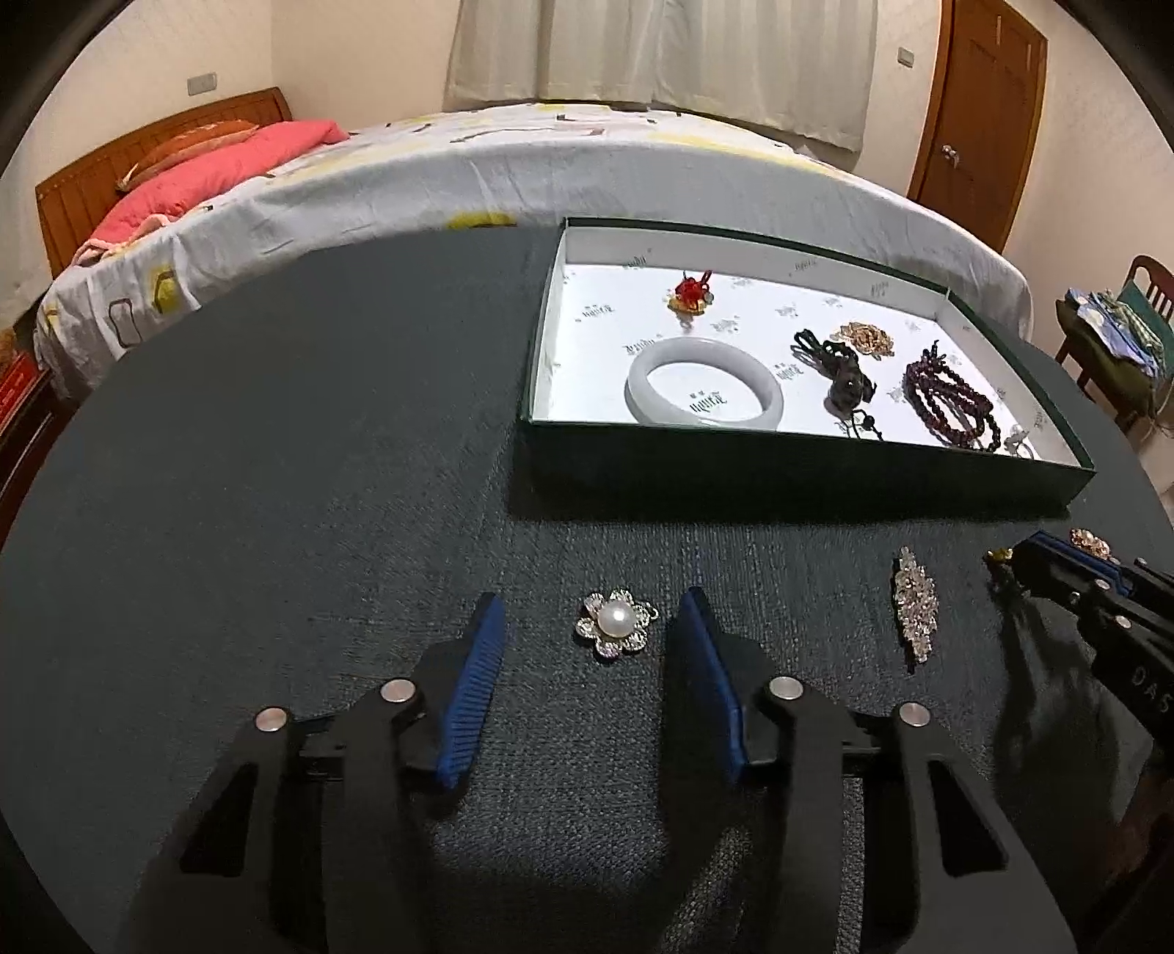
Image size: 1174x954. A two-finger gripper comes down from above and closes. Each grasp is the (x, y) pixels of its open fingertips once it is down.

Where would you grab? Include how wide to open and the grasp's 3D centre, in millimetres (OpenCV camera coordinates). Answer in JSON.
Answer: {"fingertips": [[786, 327], [850, 428]], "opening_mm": 85, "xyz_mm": [114, -62, 206]}

